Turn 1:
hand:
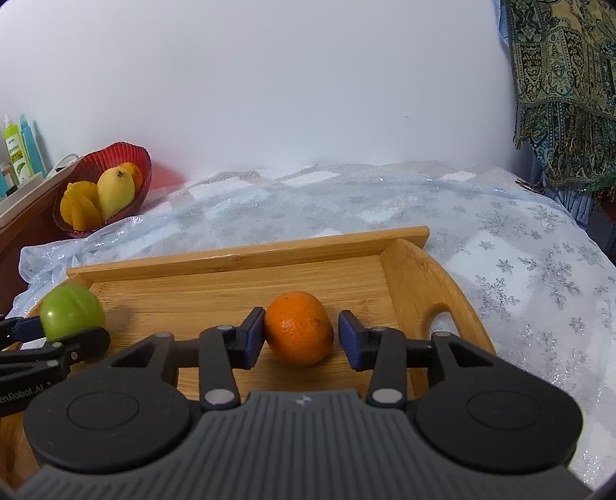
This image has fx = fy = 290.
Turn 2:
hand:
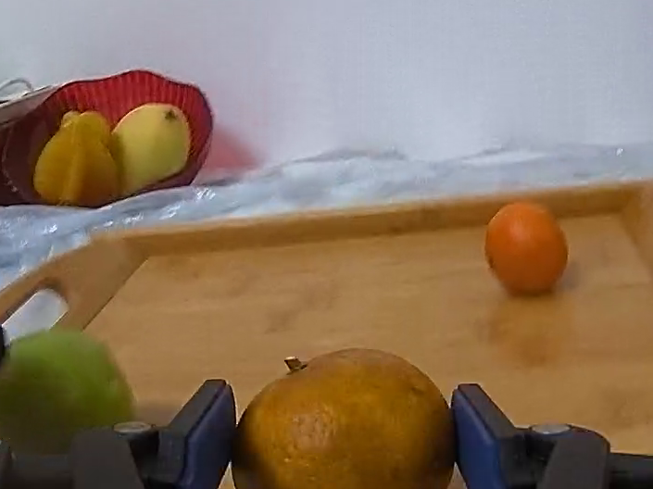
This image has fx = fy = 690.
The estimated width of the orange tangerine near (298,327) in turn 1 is 3.4 cm.
